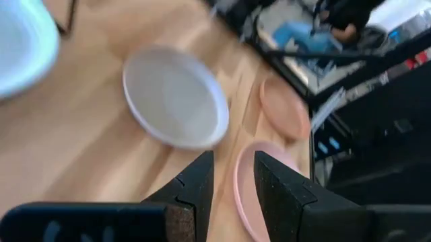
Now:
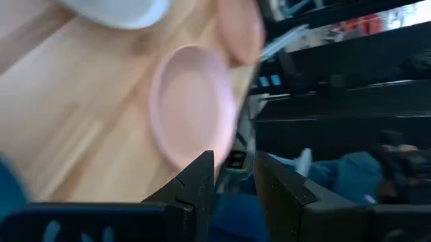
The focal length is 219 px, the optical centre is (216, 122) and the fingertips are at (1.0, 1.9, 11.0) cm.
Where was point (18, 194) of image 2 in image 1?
out of view
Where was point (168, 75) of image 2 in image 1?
[241, 172]
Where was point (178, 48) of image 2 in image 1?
[243, 147]
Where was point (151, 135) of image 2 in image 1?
[242, 223]
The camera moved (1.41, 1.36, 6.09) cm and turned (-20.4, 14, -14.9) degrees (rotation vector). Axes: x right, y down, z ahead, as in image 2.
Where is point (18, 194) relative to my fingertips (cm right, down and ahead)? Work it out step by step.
Same point in image 1: out of view, so can't triangulate
Estimated depth ≈ 17.4 cm
Right of the camera ≈ -16.0 cm
Down from the camera ≈ 5.8 cm
From the fingertips = (right, down, depth) − fingertips = (-16.0, 5.8, 17.4) − (1.0, 1.9, 11.0) = (-17.0, 3.9, 6.4) cm
Is that point where the fingertips would close? no
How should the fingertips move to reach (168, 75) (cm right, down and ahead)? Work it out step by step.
Same point in image 1: (241, 172)
Lens distortion: small
Without the rotation = (241, 172) rotated by (20.4, -14, 14.9) degrees = (184, 91)
Disparity in x = 184 − 168 = 16 px
Pixels from centre = 184 − 216 = -32 px
Depth = (focal length × move right − pixels from centre × move ahead) / disparity = (219 × 1.41 − (-32) × 6.09) / 16 = (308.79 − (-194.88)) / 16 = 503.67 / 16 = 31.5 cm
Right of the camera ≈ -7.1 cm
Down from the camera ≈ -6.8 cm
From the fingertips = (right, down, depth) − fingertips = (-7.1, -6.8, 31.5) − (1.0, 1.9, 11.0) = (-8.1, -8.7, 20.5) cm
Is that point where the fingertips would close? no
